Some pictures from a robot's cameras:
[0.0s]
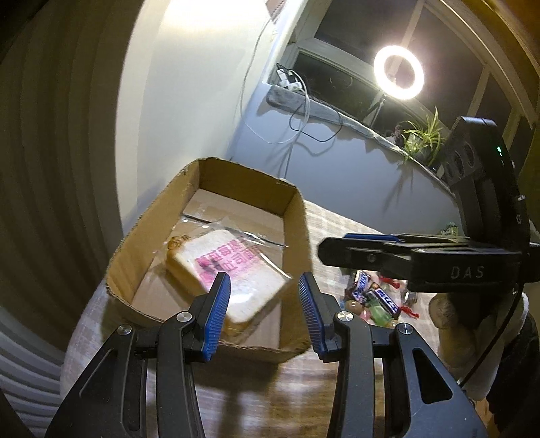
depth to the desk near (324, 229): 38 centimeters
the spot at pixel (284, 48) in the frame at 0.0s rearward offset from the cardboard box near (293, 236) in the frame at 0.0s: 41 centimeters
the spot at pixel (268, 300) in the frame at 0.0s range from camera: 18 centimeters
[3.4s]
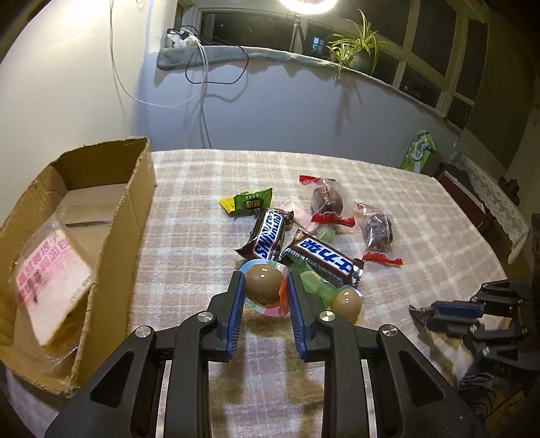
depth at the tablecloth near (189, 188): 24 centimeters
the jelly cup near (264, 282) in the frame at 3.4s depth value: 12 centimeters
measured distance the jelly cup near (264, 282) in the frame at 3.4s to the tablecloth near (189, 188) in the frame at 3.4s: 17 centimeters
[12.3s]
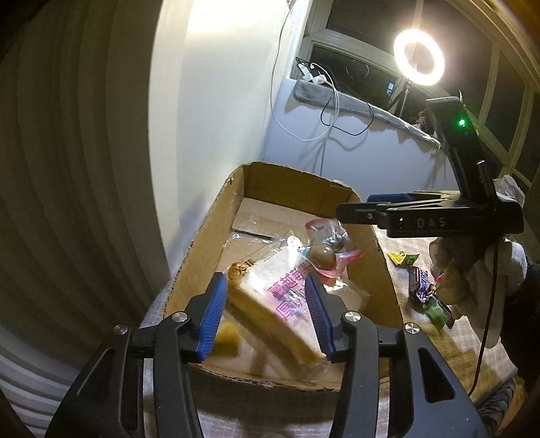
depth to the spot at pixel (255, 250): 24 centimeters
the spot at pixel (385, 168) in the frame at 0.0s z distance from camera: 74 centimeters
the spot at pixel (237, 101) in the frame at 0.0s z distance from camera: 48 centimeters
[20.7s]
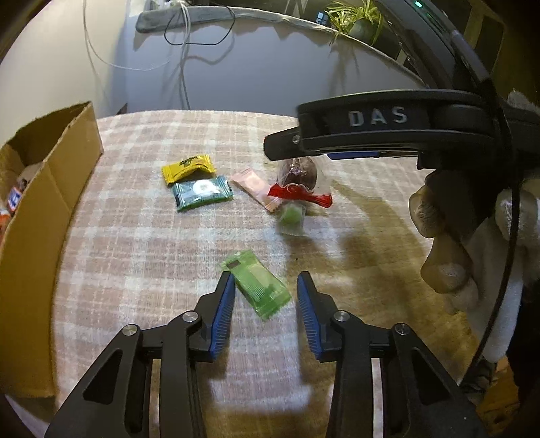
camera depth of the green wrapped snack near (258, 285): 12 centimeters
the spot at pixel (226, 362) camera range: 9 centimeters
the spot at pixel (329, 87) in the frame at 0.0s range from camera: 120 centimeters
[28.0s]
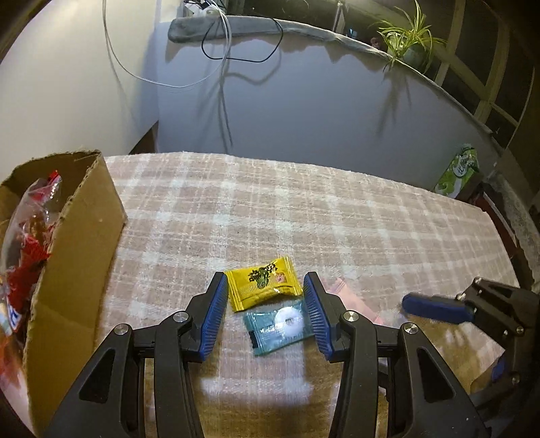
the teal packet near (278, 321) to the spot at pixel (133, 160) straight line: 21 centimeters
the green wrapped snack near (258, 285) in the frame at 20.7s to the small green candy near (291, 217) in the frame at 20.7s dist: 6 centimeters
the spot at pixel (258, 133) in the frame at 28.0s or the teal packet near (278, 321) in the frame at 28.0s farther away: the spot at pixel (258, 133) in the frame at 28.0s
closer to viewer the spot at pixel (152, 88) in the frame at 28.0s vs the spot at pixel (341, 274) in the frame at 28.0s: the spot at pixel (341, 274) in the frame at 28.0s
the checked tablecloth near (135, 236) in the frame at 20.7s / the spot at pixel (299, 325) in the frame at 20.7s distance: 13 centimeters
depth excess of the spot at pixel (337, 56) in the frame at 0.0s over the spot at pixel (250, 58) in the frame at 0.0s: 62 centimeters
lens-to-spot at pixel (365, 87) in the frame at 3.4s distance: 59 centimeters
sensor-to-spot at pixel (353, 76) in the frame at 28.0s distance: 43 centimeters
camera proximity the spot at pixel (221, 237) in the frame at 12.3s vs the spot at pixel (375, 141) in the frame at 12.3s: the spot at pixel (221, 237) in the frame at 12.3s
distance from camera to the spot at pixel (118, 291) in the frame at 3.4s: 11 centimeters
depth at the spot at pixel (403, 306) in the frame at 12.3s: 21 centimeters
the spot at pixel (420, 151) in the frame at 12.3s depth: 61 centimeters
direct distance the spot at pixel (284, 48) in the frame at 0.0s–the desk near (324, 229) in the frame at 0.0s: 87 centimeters
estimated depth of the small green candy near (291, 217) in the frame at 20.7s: 16 centimeters
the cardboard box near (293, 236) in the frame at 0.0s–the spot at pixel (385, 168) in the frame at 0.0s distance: 69 centimeters
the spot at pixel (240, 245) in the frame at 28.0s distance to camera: 15 centimeters
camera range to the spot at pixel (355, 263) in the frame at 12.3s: 23 centimeters
